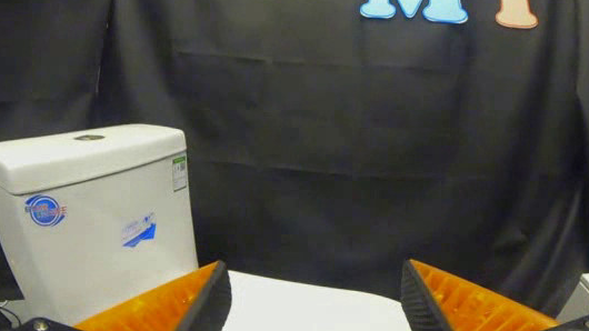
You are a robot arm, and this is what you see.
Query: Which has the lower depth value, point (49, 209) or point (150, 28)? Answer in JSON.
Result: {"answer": "point (49, 209)"}
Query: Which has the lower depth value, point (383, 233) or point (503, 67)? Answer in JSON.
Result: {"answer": "point (503, 67)"}
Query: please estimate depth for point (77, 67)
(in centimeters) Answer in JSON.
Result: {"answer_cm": 107.7}
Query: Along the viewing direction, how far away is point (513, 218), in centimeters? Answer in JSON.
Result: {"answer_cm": 115.2}
